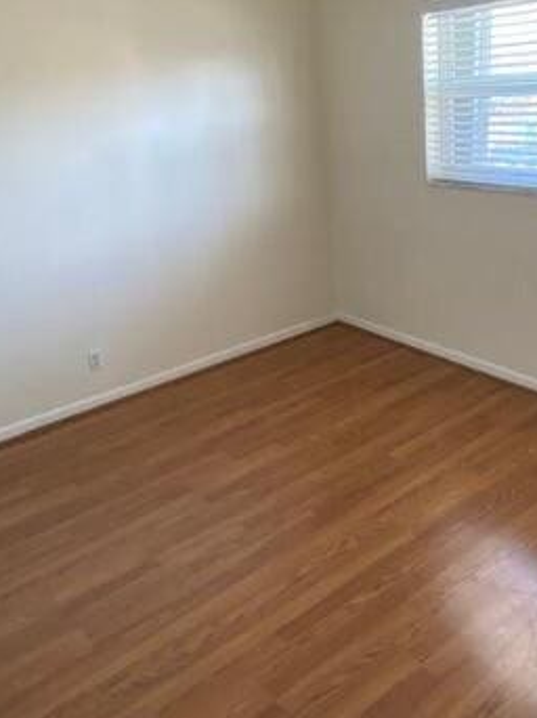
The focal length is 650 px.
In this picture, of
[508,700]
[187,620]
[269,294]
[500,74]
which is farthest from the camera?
[269,294]

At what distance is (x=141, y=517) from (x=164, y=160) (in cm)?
179

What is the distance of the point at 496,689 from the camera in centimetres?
181

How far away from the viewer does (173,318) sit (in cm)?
372

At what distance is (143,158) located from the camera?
11.0 feet

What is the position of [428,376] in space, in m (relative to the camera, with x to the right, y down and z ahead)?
(0.88, 0.07, 3.48)

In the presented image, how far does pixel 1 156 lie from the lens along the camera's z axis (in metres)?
3.01

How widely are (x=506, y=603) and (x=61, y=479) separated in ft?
6.23

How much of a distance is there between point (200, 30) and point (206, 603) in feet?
8.94

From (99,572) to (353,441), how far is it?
115 centimetres

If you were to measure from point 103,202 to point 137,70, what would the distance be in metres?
0.69

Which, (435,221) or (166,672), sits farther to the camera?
(435,221)

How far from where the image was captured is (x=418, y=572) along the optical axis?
2.23 meters

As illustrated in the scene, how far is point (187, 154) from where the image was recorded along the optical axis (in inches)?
137

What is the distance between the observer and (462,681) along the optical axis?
185 cm

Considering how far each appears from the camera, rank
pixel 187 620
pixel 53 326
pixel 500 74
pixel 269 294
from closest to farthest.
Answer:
1. pixel 187 620
2. pixel 500 74
3. pixel 53 326
4. pixel 269 294

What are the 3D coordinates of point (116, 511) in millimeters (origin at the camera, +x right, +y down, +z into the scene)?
(-570, 559, 2779)

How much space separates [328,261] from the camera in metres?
4.23

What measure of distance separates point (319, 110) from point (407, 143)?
0.74m

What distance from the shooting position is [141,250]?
138 inches

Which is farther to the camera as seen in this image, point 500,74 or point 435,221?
point 435,221

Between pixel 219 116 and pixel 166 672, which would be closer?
pixel 166 672

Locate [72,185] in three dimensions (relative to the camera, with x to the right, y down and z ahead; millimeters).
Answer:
(-935, -877, 3227)
